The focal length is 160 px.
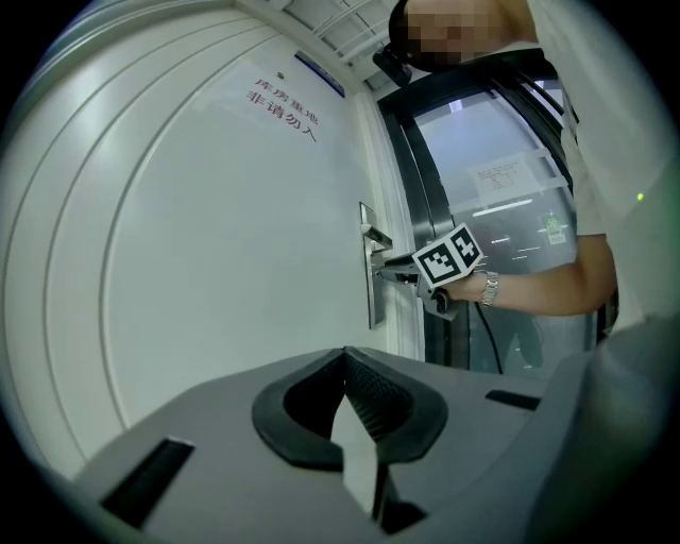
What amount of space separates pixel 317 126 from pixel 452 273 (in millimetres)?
451

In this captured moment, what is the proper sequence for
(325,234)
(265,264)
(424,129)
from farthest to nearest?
(424,129), (325,234), (265,264)

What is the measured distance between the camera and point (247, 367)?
159mm

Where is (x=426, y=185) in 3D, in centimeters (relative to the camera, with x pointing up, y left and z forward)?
(47.6, -48.8, 78.2)

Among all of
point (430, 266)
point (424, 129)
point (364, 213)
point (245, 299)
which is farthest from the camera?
point (424, 129)

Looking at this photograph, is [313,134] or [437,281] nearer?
[437,281]

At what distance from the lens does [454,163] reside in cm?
67.8

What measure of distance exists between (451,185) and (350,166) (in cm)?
64.2

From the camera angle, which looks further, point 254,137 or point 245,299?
point 254,137

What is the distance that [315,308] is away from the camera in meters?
0.254

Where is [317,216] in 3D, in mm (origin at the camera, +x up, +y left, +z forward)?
(100, 43, 290)

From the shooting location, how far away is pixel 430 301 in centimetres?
27.3

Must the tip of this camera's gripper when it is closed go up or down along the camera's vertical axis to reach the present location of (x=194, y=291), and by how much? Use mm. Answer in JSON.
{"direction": "up", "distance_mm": 30}

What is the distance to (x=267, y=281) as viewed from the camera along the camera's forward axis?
201mm

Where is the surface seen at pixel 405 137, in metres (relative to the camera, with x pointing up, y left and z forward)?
(0.901, -0.444, 0.867)

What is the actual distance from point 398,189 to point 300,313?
556 mm

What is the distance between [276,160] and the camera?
23.3 centimetres

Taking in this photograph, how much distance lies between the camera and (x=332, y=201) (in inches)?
12.99

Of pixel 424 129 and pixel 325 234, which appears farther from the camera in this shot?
pixel 424 129

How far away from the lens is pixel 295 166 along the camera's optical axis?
0.265 metres

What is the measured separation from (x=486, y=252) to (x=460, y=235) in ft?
2.012

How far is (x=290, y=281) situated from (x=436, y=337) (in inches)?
26.53

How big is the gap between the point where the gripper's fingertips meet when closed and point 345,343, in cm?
20.3

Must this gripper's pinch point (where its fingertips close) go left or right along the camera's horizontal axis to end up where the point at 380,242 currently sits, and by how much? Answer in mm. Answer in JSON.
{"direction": "right", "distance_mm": 79}

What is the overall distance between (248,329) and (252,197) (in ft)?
0.580

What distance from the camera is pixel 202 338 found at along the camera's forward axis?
0.428 ft

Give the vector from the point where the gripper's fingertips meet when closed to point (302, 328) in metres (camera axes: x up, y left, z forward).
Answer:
(-0.036, 0.065, 0.119)
